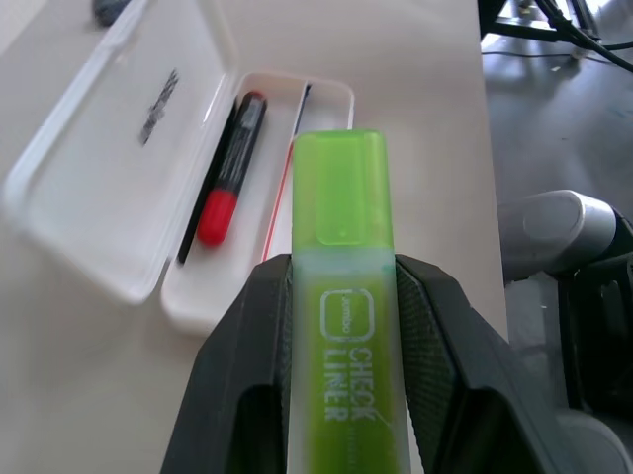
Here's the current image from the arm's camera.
Prompt: Between the surface at <581, 277> and the green highlighter at <347, 326>, what's the distance in centimeters?
Response: 41.8 cm or so.

Prompt: How much farther than the surface at <355, 104> is the surface at <605, 225> from the camera in centimeters?
Response: That's about 11.2 cm.

Prompt: In this picture, how far from the camera is the green highlighter at <347, 326> in centimeters?
Response: 8.2 cm or so.

Prompt: how far away is the surface at <581, 277> from the camera in this shot
(in centimeters)
Response: Close to 40.2 cm.

Prompt: The surface at <354, 318> and the surface at <538, 229>: which of them is farther from the lens?
Response: That would be the surface at <538, 229>.

